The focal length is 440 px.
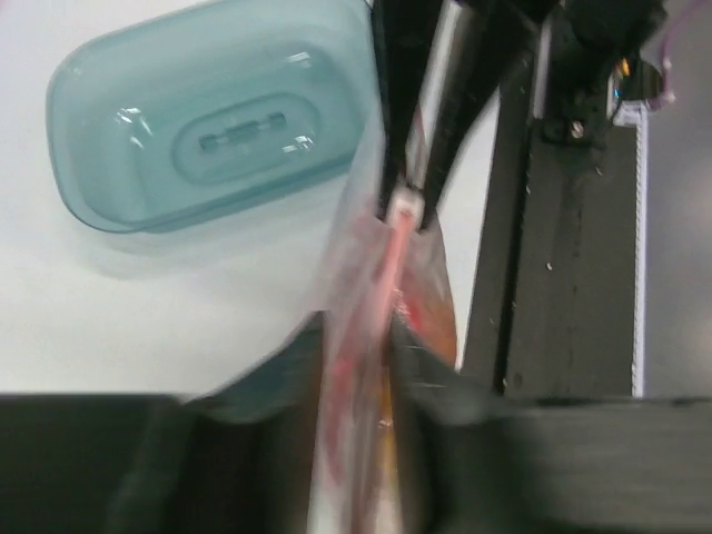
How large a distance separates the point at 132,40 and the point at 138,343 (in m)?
0.340

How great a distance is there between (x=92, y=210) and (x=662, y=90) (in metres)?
0.645

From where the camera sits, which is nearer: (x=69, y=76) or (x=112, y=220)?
(x=112, y=220)

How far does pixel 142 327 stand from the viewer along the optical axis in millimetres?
452

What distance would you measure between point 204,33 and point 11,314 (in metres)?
0.379

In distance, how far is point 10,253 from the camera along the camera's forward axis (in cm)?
48.8

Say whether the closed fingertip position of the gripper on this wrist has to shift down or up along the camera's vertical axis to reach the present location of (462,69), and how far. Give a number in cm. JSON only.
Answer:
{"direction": "up", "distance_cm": 7.1}

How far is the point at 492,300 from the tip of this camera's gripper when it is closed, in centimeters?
33.0

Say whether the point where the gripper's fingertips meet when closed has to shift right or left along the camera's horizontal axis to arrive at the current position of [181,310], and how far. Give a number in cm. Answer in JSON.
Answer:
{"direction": "left", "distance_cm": 18.6}

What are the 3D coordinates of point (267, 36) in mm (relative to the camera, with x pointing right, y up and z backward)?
(-113, 286, -527)

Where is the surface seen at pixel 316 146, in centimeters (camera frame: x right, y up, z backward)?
(-5.1, 14.5, -50.8)

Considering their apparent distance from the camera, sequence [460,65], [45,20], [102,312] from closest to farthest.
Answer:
[460,65], [102,312], [45,20]

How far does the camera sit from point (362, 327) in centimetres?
14.0

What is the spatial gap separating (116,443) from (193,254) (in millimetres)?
475

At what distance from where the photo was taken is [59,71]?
0.463 meters

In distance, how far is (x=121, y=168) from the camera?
0.501 meters

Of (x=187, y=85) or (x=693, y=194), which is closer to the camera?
(x=693, y=194)

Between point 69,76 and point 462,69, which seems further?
point 69,76

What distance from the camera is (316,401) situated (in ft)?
0.358

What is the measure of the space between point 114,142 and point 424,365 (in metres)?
0.536

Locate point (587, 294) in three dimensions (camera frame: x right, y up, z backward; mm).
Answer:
(231, -24, -438)

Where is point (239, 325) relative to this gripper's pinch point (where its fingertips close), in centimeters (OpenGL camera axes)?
(-12.2, -3.9, -29.9)

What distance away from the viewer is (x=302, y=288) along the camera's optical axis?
45.8 cm

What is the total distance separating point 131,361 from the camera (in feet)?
1.446

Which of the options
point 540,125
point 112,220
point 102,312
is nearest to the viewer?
point 112,220

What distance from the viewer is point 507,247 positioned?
466mm

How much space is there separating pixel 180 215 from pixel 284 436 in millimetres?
395
